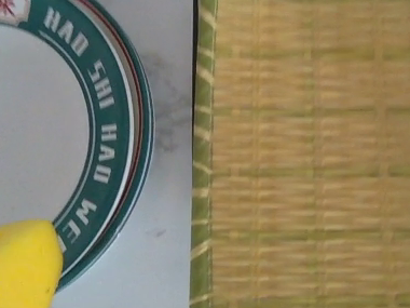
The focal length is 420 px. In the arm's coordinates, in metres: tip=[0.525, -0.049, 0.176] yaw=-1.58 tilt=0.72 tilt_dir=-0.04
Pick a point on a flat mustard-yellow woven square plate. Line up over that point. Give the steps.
Flat mustard-yellow woven square plate: at (378, 171)
Spot straight below the gripper: (265, 220)
Gap right in the image ≈ 0.063 m
Gap up in the image ≈ 0.028 m
Image right, in the arm's axes = (cos(yaw), sin(yaw)) = (cos(-1.58), sin(-1.58)) = (-0.009, -1.000)
Image up, in the arm's axes = (-sin(yaw), cos(yaw)) = (1.000, -0.009)
Move = gap right × image right + gap up × image up = 0.063 × (-0.009, -1.000) + 0.028 × (1.000, -0.009) = (0.027, -0.063) m
Goal = tip + move = (0.525, -0.049) + (0.027, -0.063) = (0.552, -0.112) m
Length of the move = √(0.027² + (-0.063)²) = 0.069 m
Lined up before the move (within 0.02 m)? 0.069 ≥ 0.02, so no
